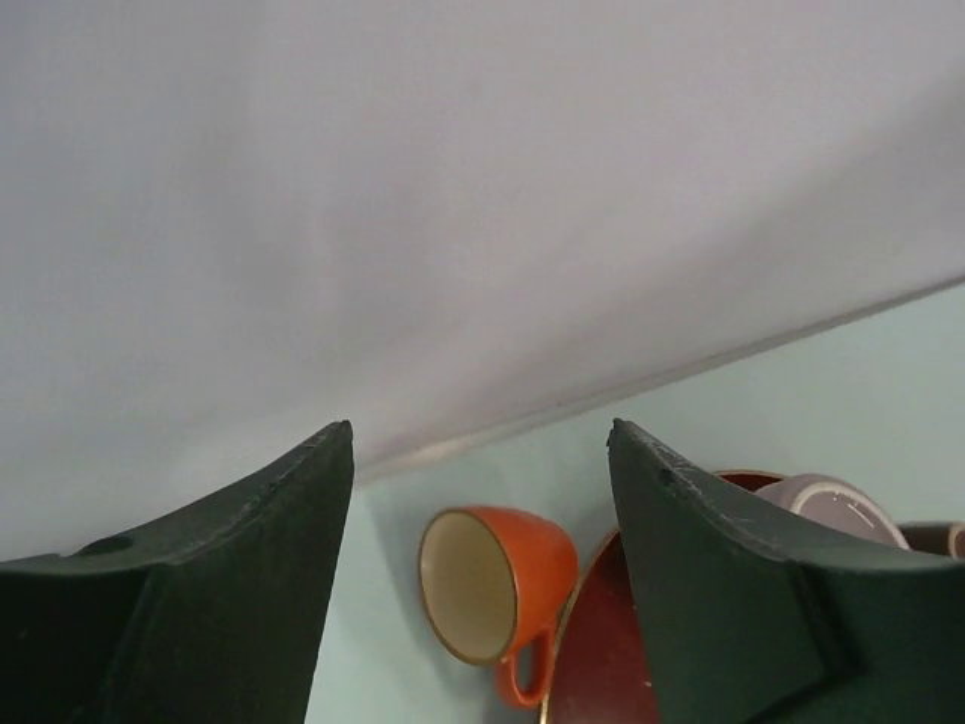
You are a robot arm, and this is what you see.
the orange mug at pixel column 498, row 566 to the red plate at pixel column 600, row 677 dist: 8.7 cm
